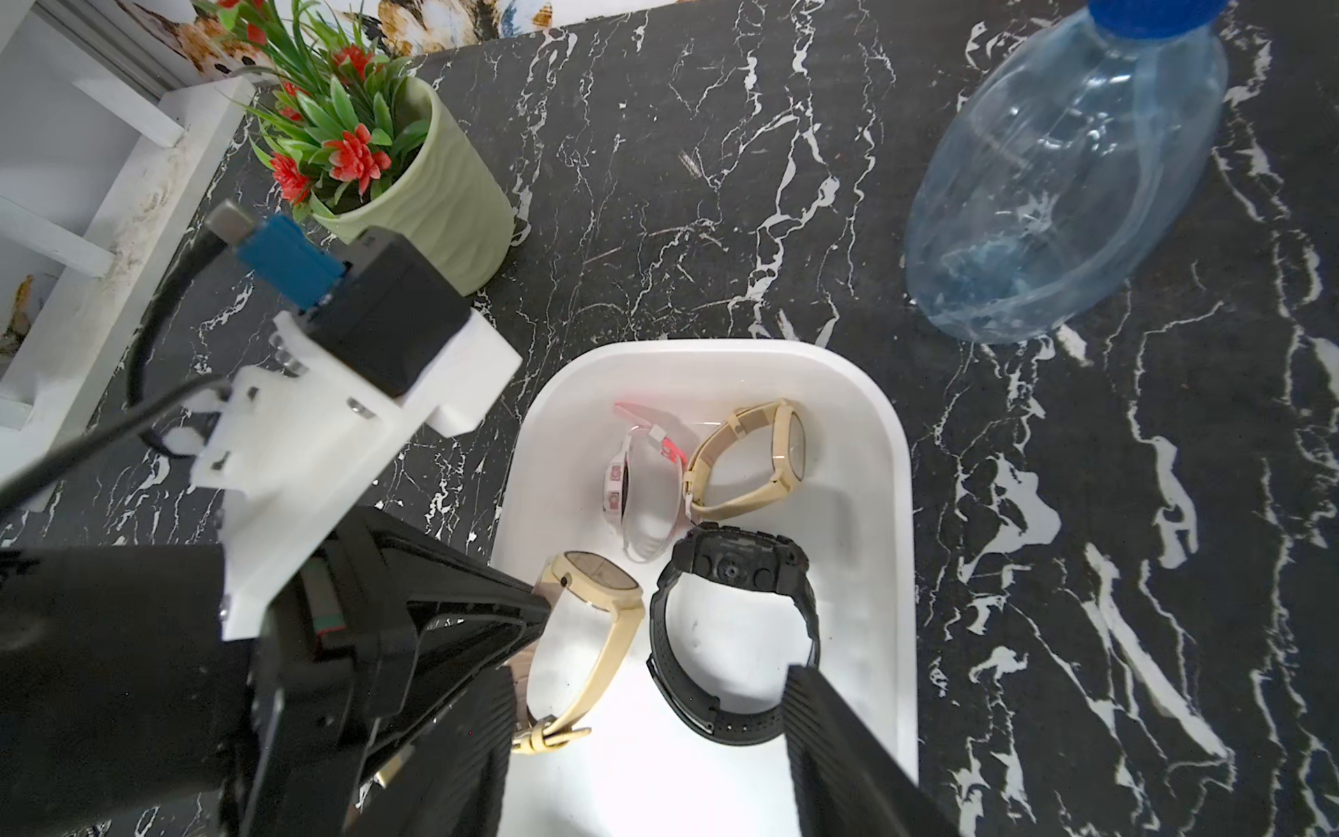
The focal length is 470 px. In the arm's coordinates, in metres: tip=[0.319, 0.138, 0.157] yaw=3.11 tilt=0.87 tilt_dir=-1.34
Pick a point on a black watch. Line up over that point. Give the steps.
Black watch: pixel (741, 559)
Spot straight below the gripper: (752, 649)
Gap right in the picture ≈ 0.002 m
Gap up in the picture ≈ 0.034 m
Picture right, in the arm's axes = (cos(yaw), sin(yaw)) = (cos(3.11), sin(3.11)) = (-1.000, 0.032)
Picture up, in the arm's axes = (-sin(yaw), cos(yaw)) = (-0.032, -1.000)
Move = gap right × picture right + gap up × picture up = 0.002 × (-1.000, 0.032) + 0.034 × (-0.032, -1.000) = (-0.003, -0.034) m
New position = tip + move = (0.319, 0.138) + (-0.003, -0.034) = (0.316, 0.104) m
Distance to move = √((-0.003)² + (-0.034)²) = 0.034 m
Lined up before moving (within 0.02 m)? 0.034 ≥ 0.02, so no
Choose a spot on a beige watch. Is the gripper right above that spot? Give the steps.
Beige watch: pixel (778, 416)
Spot straight below the gripper: (752, 649)
Gap right in the picture ≈ 0.022 m
Gap up in the picture ≈ 0.098 m
Picture right, in the arm's axes = (cos(yaw), sin(yaw)) = (cos(3.11), sin(3.11)) = (-1.000, 0.032)
Picture up, in the arm's axes = (-sin(yaw), cos(yaw)) = (-0.032, -1.000)
Move = gap right × picture right + gap up × picture up = 0.022 × (-1.000, 0.032) + 0.098 × (-0.032, -1.000) = (-0.025, -0.097) m
New position = tip + move = (0.319, 0.138) + (-0.025, -0.097) = (0.294, 0.041) m
Distance to move = √((-0.025)² + (-0.097)²) = 0.100 m
Lined up (within 0.02 m)? 0.100 ≥ 0.02, so no
